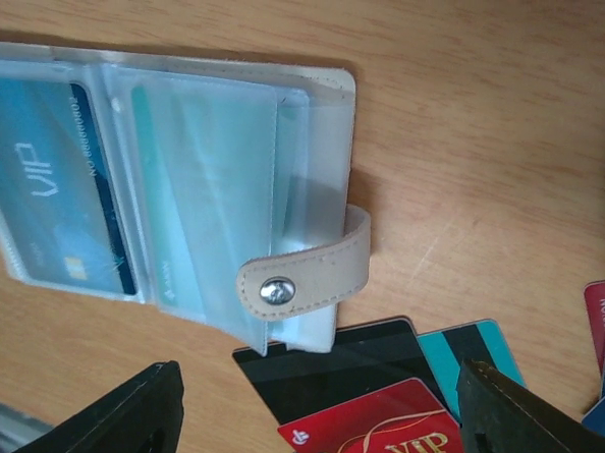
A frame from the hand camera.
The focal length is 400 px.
If I widen the canvas only on the side opposite where the blue VIP card at pixel (51, 178) lies relative to the gripper, do I extend the left or right edge?
right
Suppose the image is mirrored so that its left and right trade places. Is the blue VIP card at pixel (51, 178) then on the left or right side?
right
